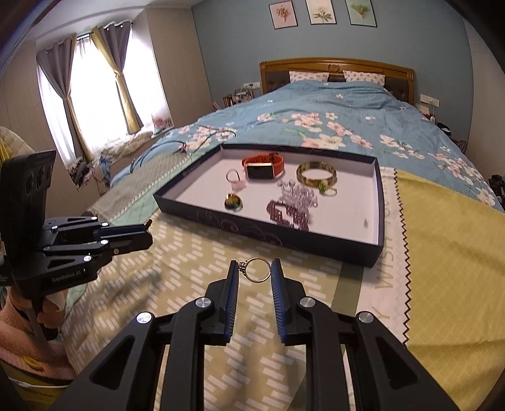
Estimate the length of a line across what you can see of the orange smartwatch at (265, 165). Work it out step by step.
Actual size ≈ 6.3 cm
Edges: (243, 167), (284, 165)
Size in the image = √((284 - 243)² + (167 - 165)²) = 41 px
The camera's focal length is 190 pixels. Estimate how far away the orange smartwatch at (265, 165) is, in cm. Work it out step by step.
Depth = focal length · actual size / size in the image = 190 · 6.3 / 41 = 29.2 cm
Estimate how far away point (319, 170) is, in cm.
29.4
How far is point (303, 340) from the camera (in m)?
0.07
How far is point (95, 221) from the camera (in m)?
0.17
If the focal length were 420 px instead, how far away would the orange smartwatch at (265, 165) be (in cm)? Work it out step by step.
Depth = focal length · actual size / size in the image = 420 · 6.3 / 41 = 64.5 cm
